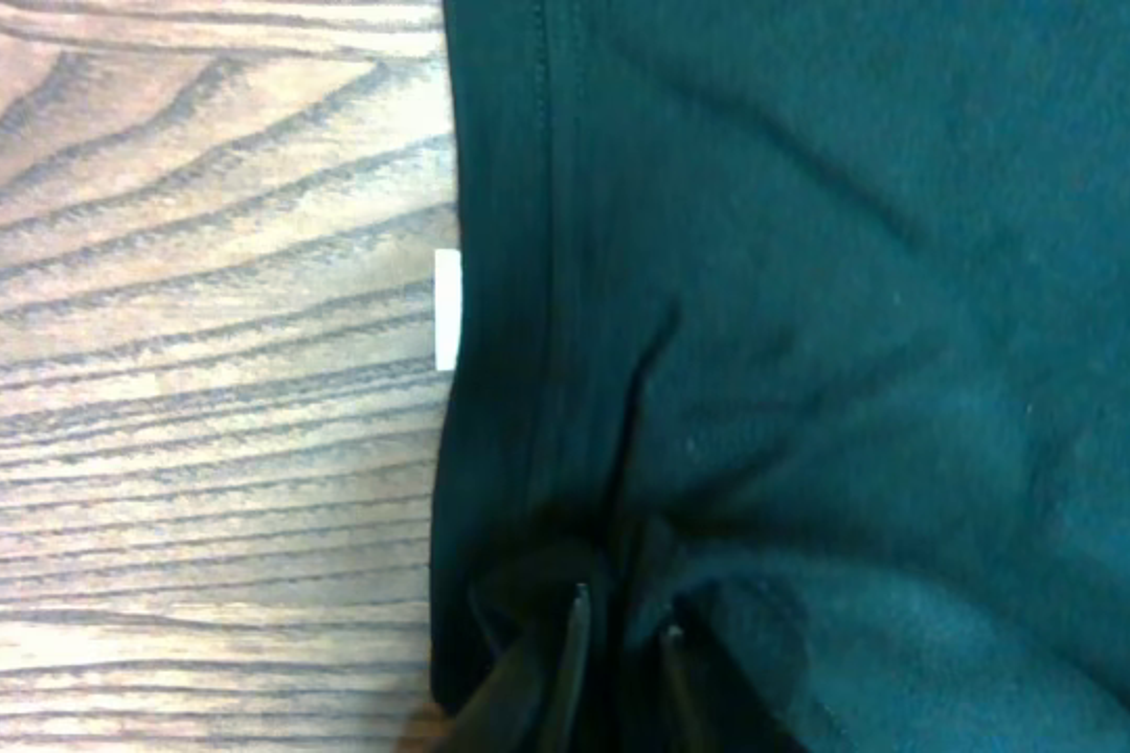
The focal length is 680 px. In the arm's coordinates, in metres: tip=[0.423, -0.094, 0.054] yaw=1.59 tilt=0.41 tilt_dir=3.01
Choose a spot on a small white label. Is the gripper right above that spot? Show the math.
Small white label: at (444, 258)
Going straight down, the gripper lands at: (604, 510)
Error right in the picture: about -0.036 m
Error up in the picture: about 0.057 m
Picture right, in the arm's axes = (cos(yaw), sin(yaw)) = (cos(1.59), sin(1.59)) = (-0.019, 1.000)
Picture up, in the arm's axes = (-sin(yaw), cos(yaw)) = (-1.000, -0.019)
Move = error right * picture right + error up * picture up = -0.036 * (-0.019, 1.000) + 0.057 * (-1.000, -0.019) = (-0.056, -0.037) m
New position = tip + move = (0.423, -0.094) + (-0.056, -0.037) = (0.367, -0.131) m
Length of the move = sqrt((-0.056)^2 + (-0.037)^2) = 0.067 m
Lined up (within 0.02 m)? 0.067 >= 0.02, so no
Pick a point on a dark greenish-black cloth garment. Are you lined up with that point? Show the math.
Dark greenish-black cloth garment: at (863, 503)
Going straight down, the gripper lands at: (604, 510)
Error right in the picture: about 0.060 m
Error up in the picture: about 0.001 m
Picture right, in the arm's axes = (cos(yaw), sin(yaw)) = (cos(1.59), sin(1.59)) = (-0.019, 1.000)
Picture up, in the arm's axes = (-sin(yaw), cos(yaw)) = (-1.000, -0.019)
Move = error right * picture right + error up * picture up = 0.060 * (-0.019, 1.000) + 0.001 * (-1.000, -0.019) = (-0.002, 0.060) m
New position = tip + move = (0.423, -0.094) + (-0.002, 0.060) = (0.421, -0.034) m
Length of the move = sqrt((-0.002)^2 + 0.060^2) = 0.060 m
Lined up (within 0.02 m)? 0.060 >= 0.02, so no
